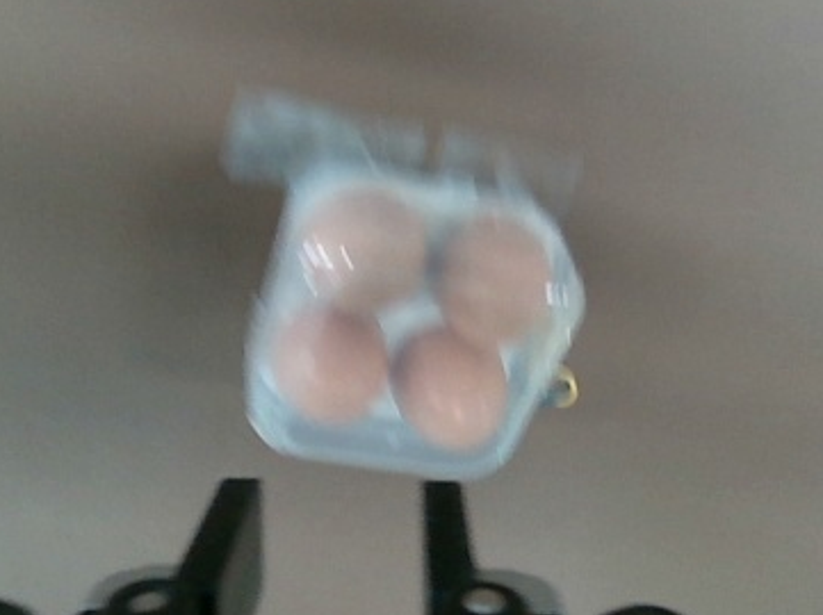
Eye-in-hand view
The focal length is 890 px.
Is the box located at x=413, y=324 on the gripper's right or left side? Right, that's it.
Report the distance the box located at x=413, y=324 lies ahead of the fingertips along the gripper's heading. 15.9 cm forward.
